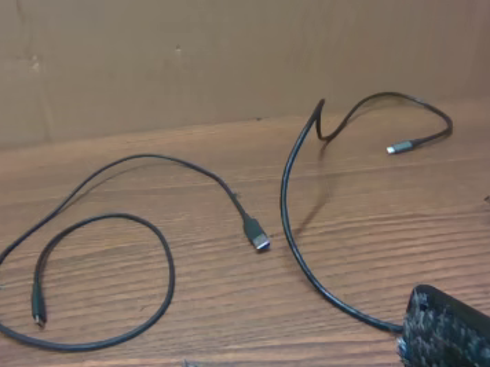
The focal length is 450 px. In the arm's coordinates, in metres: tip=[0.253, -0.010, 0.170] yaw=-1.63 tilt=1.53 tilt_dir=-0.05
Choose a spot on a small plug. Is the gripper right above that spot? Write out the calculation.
Small plug: at (258, 238)
Spot straight below the gripper: below the image
Offset right in the image ~ 0.040 m
Offset up in the image ~ 0.240 m
Image right, in the arm's axes = (cos(yaw), sin(yaw)) = (cos(-1.63), sin(-1.63)) = (-0.059, -0.998)
Image up, in the arm's axes = (-sin(yaw), cos(yaw)) = (0.998, -0.059)
Move = offset right * image right + offset up * image up = 0.040 * (-0.059, -0.998) + 0.240 * (0.998, -0.059) = (0.237, -0.054) m
New position = tip + move = (0.253, -0.010) + (0.237, -0.054) = (0.490, -0.064) m
Length of the move = sqrt(0.237**2 + (-0.054)**2) = 0.243 m
Lined up (within 0.02 m)? 0.243 >= 0.02, so no
